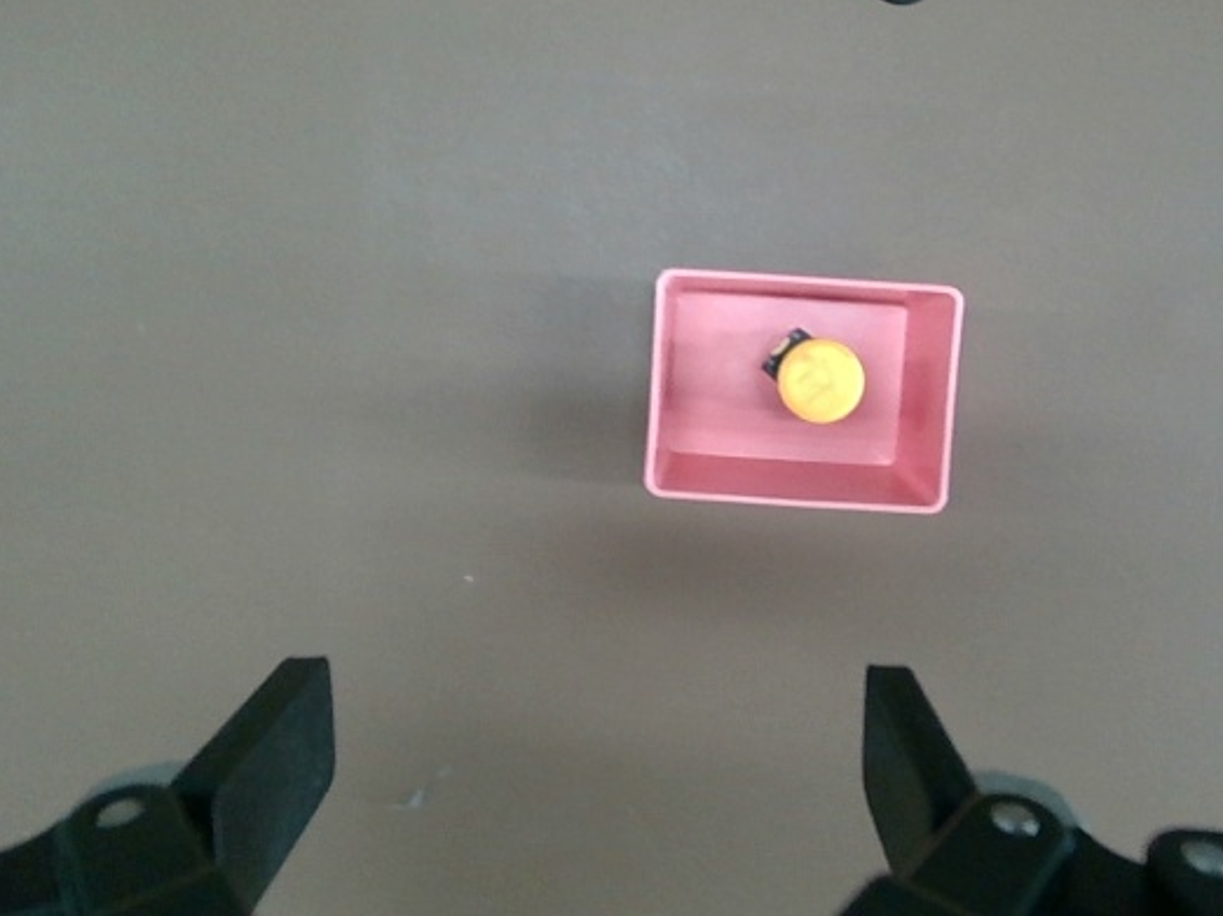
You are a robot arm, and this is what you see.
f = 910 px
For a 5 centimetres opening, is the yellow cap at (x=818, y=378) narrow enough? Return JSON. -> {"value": true}
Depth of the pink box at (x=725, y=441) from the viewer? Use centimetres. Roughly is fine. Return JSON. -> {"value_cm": 50}
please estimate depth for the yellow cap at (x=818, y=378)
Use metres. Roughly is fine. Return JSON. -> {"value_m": 0.41}
